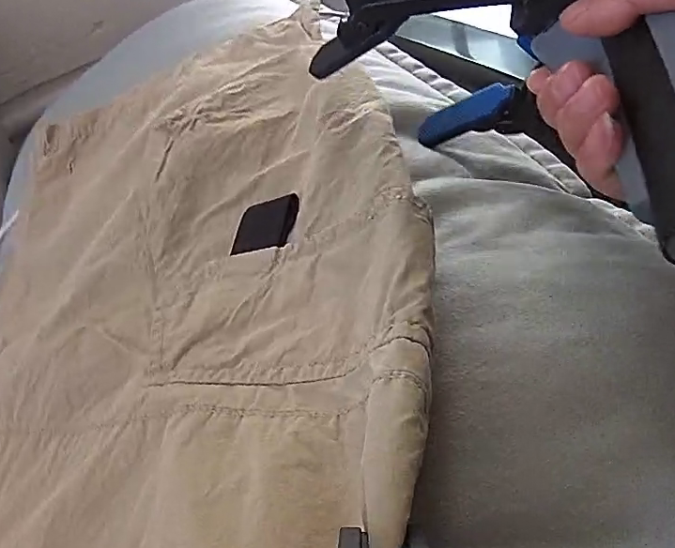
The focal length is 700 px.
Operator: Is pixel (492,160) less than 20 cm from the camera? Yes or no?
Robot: No
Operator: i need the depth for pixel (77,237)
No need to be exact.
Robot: About 38 cm
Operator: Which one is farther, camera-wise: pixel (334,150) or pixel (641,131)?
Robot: Pixel (334,150)
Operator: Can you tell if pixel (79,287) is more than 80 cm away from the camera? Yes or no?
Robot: No
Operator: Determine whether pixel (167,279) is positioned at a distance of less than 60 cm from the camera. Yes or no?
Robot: Yes
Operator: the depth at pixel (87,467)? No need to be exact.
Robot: About 24 cm
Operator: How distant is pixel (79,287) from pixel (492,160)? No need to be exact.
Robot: About 21 cm
